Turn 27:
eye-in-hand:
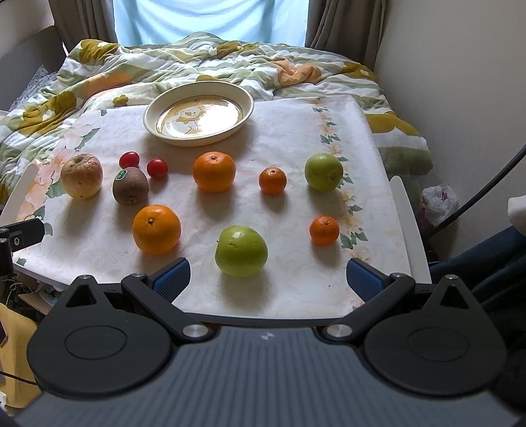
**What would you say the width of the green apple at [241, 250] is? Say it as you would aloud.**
five centimetres

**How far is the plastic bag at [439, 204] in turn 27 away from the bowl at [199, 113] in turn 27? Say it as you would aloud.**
seventy-seven centimetres

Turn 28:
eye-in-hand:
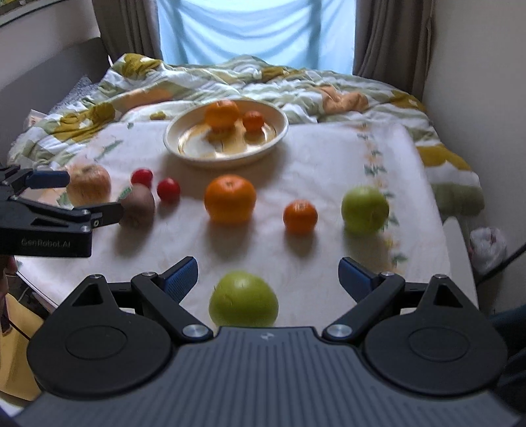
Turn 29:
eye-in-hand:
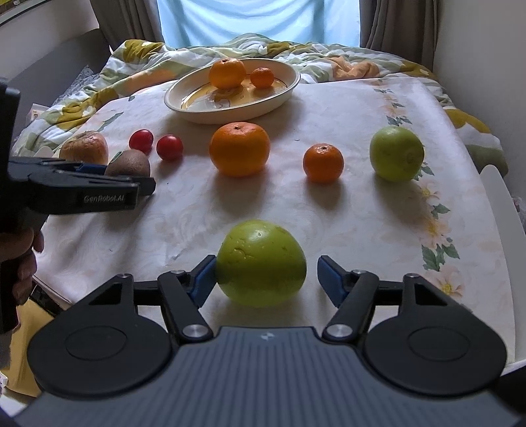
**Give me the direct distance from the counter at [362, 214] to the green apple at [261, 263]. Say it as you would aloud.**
twelve centimetres

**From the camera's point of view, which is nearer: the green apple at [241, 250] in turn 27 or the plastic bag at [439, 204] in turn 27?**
the green apple

